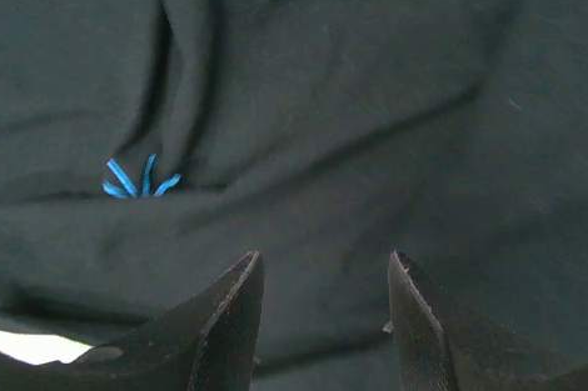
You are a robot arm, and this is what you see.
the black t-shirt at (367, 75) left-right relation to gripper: right
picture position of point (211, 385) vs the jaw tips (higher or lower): lower
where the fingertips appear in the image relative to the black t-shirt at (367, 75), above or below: below
